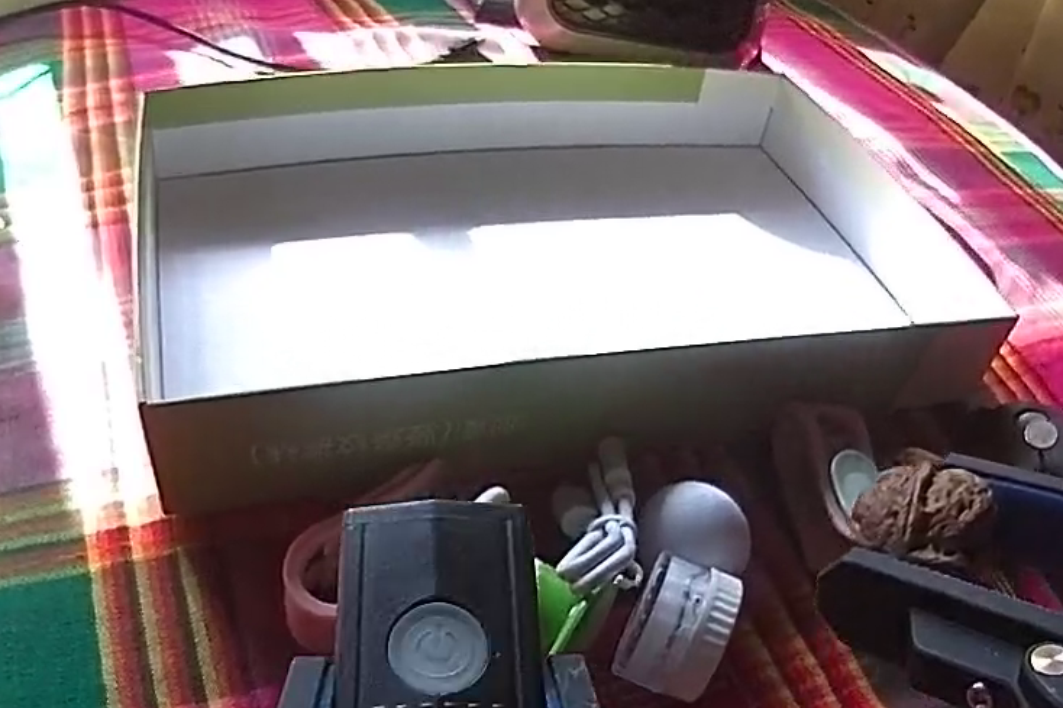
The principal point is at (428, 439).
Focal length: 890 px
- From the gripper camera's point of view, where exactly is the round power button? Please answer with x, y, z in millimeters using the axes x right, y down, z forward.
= (1, 25, 111)
